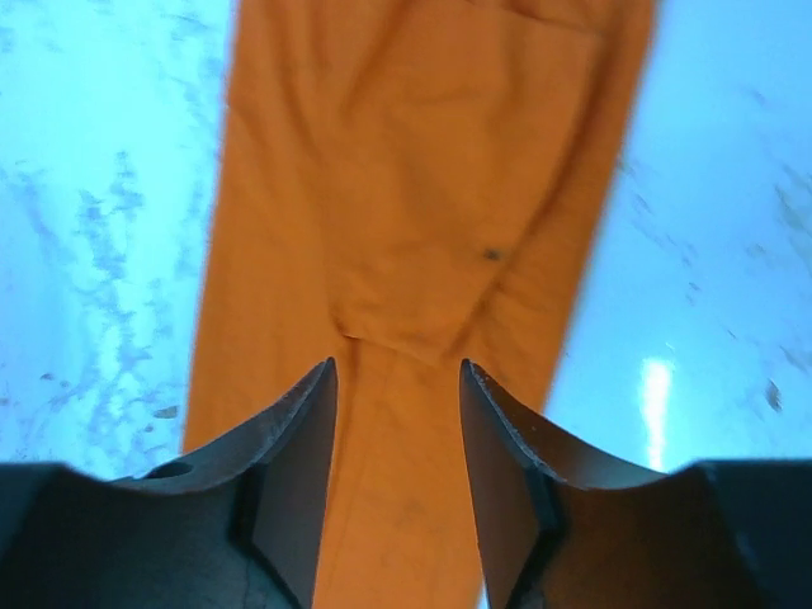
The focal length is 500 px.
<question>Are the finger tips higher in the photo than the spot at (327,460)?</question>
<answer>yes</answer>
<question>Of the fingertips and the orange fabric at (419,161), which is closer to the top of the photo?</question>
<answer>the orange fabric at (419,161)</answer>
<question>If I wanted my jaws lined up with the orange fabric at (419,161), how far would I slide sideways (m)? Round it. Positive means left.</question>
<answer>-0.01</answer>
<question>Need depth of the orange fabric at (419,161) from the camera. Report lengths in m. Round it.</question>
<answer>0.25</answer>
